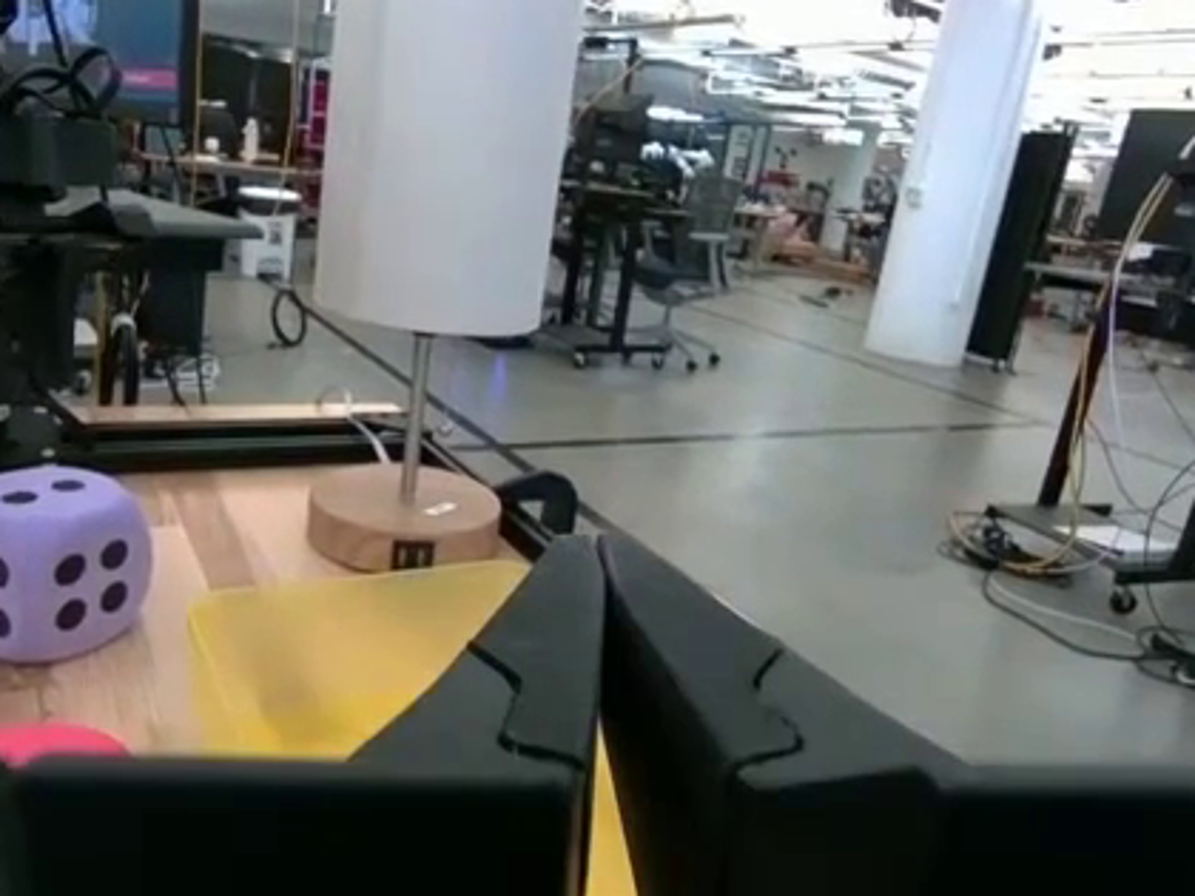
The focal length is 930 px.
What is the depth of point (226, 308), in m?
4.82
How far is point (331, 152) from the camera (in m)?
0.58
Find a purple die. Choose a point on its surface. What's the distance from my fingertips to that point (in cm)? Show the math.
Where the fingertips would meet: at (600, 569), depth ≈ 10.9 cm
Purple die: at (41, 536), depth ≈ 46.0 cm
Ahead = object depth - fingertip depth = 46.0 - 10.9 = 35.1 cm
Right of the fingertips ≈ -24.4 cm
Down from the fingertips ≈ 4.3 cm
Total distance = √(ahead² + right² + down²) = √(35.1² + (-24.4)² + 4.3²) = 43.0 cm
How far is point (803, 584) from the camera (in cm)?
274.3
